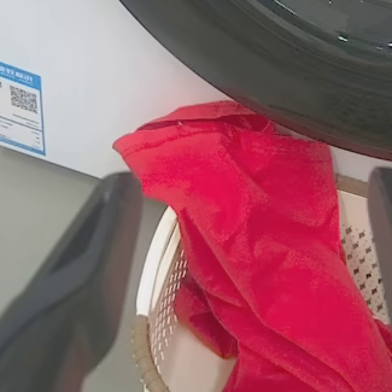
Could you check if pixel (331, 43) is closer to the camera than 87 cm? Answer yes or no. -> Yes.
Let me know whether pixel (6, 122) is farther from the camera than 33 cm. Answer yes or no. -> Yes.
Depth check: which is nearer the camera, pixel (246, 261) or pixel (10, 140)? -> pixel (246, 261)
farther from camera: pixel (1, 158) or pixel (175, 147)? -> pixel (1, 158)
